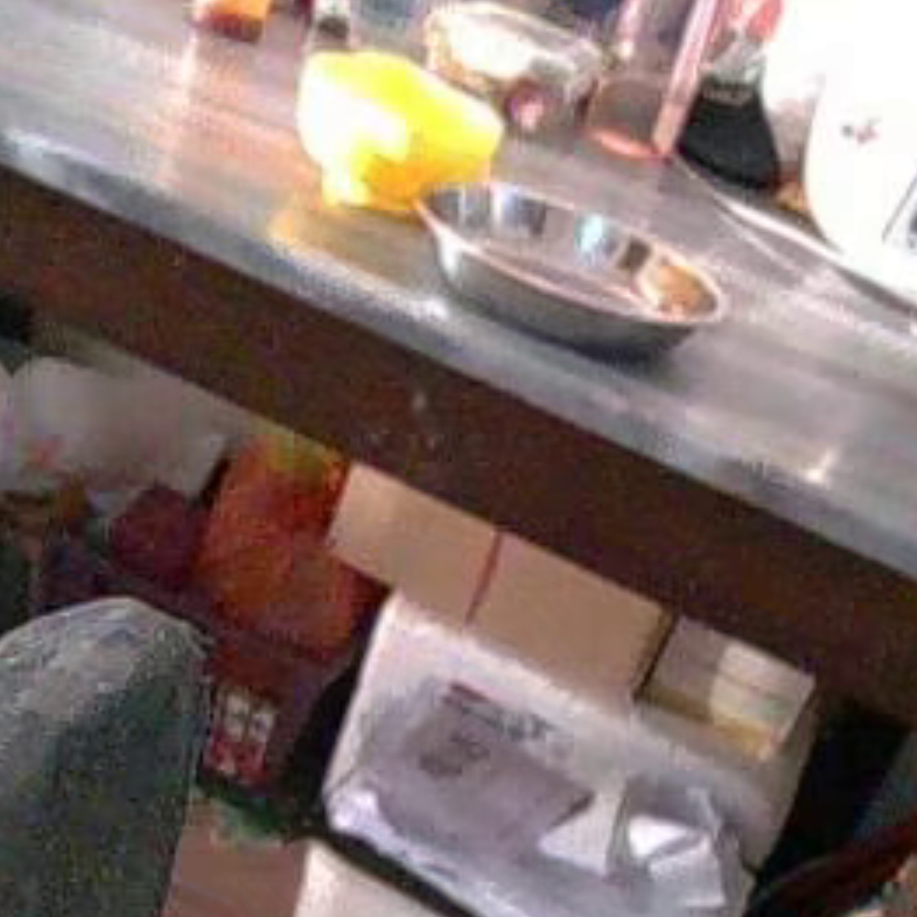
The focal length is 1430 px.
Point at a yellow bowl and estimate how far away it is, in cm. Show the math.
Position in the image: (390, 131)
Edges: (302, 133), (502, 133)
Size in the image = 502 - 302 = 200 px
Physical size ≈ 10.3 cm
Distance = focal length × physical size / size in the image = 1430 × 10.3 / 200 = 73.6 cm
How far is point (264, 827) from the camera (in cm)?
138.9
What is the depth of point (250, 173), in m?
0.72
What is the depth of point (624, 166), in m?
1.05
